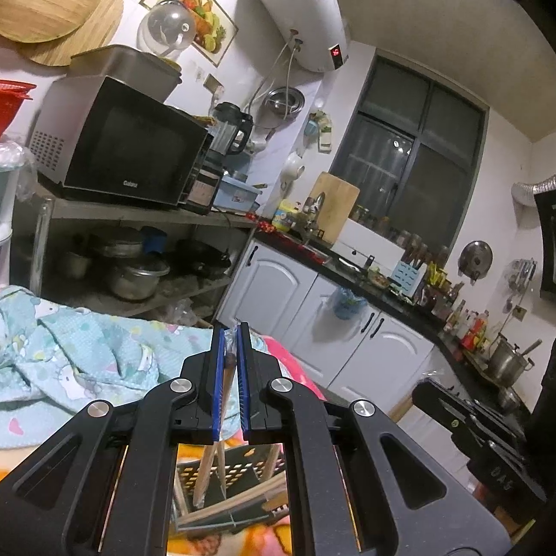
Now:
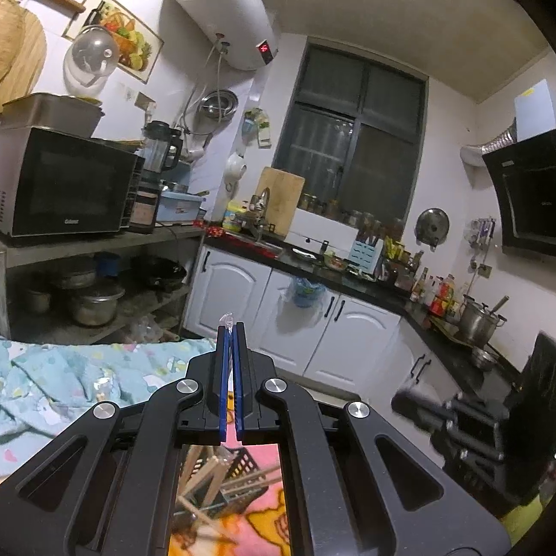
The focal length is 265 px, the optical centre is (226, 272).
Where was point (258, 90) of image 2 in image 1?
[324, 94]
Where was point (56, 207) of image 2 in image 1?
[117, 166]
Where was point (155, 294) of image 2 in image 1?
[196, 279]
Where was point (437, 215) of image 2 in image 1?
[482, 248]
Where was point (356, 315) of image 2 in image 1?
[392, 336]
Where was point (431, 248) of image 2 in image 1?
[471, 282]
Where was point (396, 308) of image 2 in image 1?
[431, 335]
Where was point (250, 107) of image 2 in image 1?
[315, 109]
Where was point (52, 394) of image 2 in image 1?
[79, 364]
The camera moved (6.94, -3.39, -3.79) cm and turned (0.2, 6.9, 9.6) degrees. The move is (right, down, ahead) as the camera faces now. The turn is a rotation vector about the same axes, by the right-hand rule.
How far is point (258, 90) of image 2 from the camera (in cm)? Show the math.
Match in image 1: (324, 94)
Lens distortion: too large to triangulate
Depth ≈ 166.6 cm
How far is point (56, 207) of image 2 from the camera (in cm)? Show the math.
Match in image 1: (117, 166)
Lens distortion: too large to triangulate
Depth ≈ 55.2 cm
